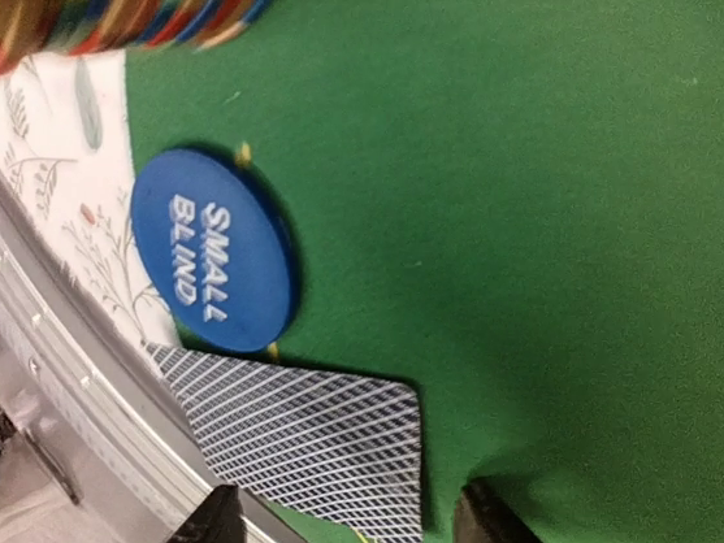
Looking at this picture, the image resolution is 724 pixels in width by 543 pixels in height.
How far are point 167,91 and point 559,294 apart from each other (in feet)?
0.27

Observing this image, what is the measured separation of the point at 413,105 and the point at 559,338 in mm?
43

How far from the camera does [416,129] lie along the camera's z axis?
6.2cm

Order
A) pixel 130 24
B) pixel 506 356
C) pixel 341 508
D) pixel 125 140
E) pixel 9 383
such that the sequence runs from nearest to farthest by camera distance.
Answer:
pixel 130 24 < pixel 506 356 < pixel 125 140 < pixel 341 508 < pixel 9 383

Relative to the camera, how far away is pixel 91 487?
352 mm

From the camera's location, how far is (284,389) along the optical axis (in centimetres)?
10.2

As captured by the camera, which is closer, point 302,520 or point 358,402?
point 358,402

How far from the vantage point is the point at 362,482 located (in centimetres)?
10.6

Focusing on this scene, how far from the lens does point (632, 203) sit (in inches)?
2.08

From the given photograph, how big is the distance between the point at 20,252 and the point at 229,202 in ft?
0.56

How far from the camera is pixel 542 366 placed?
0.231 feet

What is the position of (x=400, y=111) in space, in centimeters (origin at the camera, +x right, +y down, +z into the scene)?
(0.6, -2.3, 6.2)

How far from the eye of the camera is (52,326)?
0.590ft

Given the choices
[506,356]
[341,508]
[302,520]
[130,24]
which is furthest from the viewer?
[302,520]

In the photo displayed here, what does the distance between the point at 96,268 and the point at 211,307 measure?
0.06 metres

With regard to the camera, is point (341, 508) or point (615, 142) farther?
point (341, 508)

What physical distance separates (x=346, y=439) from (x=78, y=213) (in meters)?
0.11

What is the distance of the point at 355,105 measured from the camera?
0.07m

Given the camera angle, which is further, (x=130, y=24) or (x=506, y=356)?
(x=506, y=356)

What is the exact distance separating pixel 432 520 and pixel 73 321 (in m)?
0.17

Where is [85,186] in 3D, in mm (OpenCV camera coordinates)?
(-82, -26, 112)

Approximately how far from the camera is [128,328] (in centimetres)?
13.5

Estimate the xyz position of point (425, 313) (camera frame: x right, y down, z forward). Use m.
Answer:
(0.011, 0.007, 0.077)
